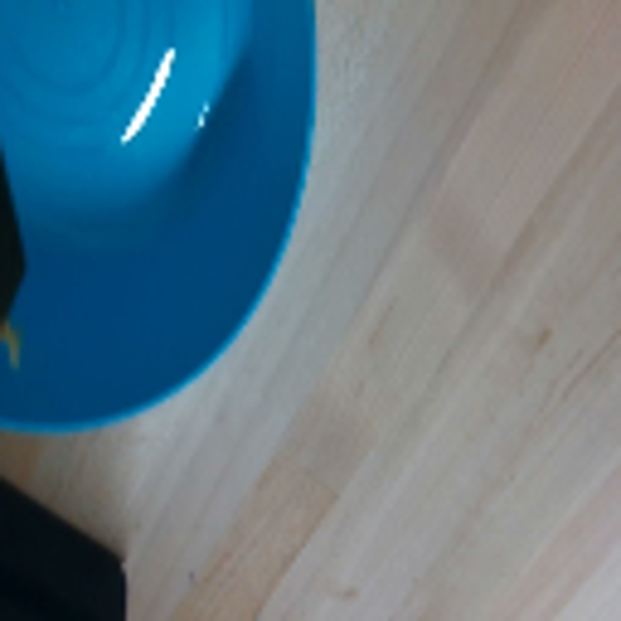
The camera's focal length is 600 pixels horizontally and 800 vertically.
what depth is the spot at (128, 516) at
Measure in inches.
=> 9 in
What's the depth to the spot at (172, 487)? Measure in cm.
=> 22 cm
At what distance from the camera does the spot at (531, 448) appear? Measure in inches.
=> 10 in
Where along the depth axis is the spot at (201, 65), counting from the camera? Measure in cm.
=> 17 cm
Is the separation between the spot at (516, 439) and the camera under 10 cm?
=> no
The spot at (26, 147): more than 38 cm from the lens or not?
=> no
